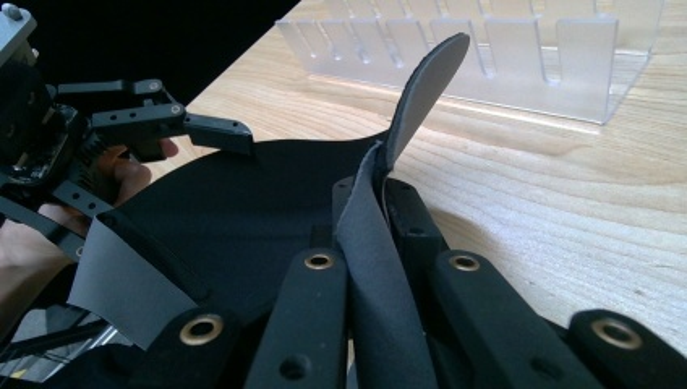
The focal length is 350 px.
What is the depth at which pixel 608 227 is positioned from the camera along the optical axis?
170 millimetres

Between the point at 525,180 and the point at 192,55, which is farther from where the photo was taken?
the point at 192,55

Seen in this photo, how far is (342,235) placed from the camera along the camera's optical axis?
3.26 inches

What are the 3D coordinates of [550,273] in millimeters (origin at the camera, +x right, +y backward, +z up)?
(101, -170, -38)

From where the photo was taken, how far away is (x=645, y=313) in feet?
0.479

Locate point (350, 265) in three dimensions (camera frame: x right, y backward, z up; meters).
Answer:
(0.002, -0.076, -0.015)

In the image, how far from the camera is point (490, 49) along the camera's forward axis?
8.30 inches

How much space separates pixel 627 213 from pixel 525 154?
6.1 cm

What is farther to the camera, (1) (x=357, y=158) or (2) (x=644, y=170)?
(1) (x=357, y=158)

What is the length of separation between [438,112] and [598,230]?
0.449ft

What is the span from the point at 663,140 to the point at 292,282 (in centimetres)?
21.7

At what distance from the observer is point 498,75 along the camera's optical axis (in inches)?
8.81

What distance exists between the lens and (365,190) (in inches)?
3.59

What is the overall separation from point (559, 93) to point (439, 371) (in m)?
0.200

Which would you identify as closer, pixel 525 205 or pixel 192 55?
pixel 525 205

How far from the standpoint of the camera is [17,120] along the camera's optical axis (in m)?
0.157

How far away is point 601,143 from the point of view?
196 millimetres
